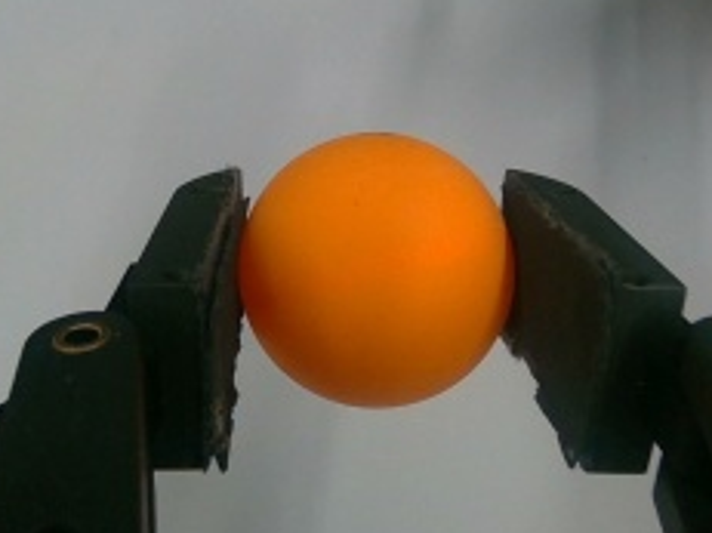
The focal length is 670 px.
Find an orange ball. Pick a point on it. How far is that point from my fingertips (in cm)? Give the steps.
Where the fingertips would meet: at (371, 225), depth ≈ 11.4 cm
Orange ball: at (374, 257), depth ≈ 7.3 cm
Forward = object depth − fingertip depth = 7.3 − 11.4 = -4.1 cm
Right of the fingertips ≈ -0.3 cm
Down from the fingertips ≈ 0.1 cm
Straight-line distance = √(forward² + right² + down²) = √((-4.1)² + (-0.3)² + 0.1²) = 4.1 cm
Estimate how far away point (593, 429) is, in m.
0.07
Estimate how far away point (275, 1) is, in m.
0.37
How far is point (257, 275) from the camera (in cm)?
8.2
